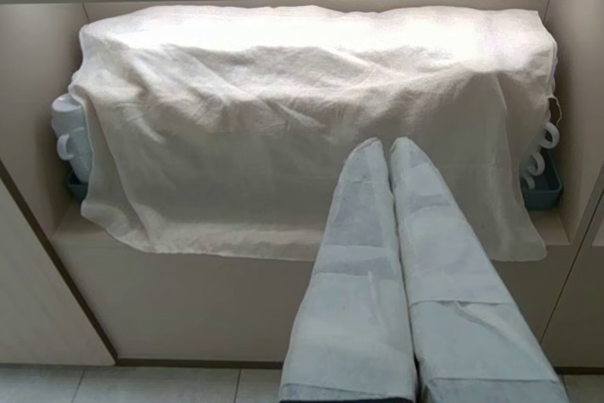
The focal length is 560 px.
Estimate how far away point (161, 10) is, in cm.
92.2
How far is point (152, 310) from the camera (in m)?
0.988
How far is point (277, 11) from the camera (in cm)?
91.6
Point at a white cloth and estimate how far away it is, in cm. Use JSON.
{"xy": [314, 106], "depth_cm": 81.2}
